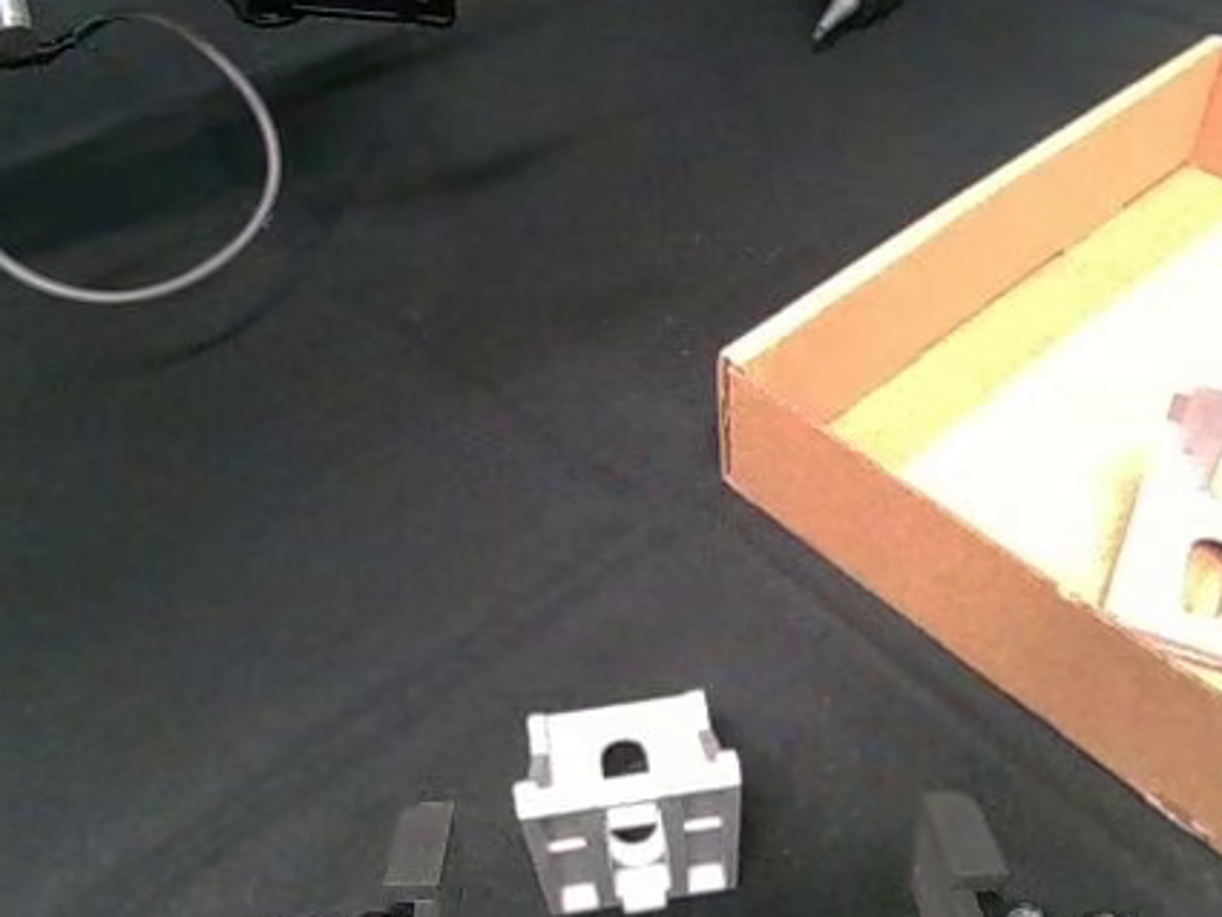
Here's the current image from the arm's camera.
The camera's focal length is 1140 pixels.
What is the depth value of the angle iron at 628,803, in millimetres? The estimated depth of the angle iron at 628,803 from the camera is 174 mm.
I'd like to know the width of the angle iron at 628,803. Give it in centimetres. The angle iron at 628,803 measures 3.5 cm across.
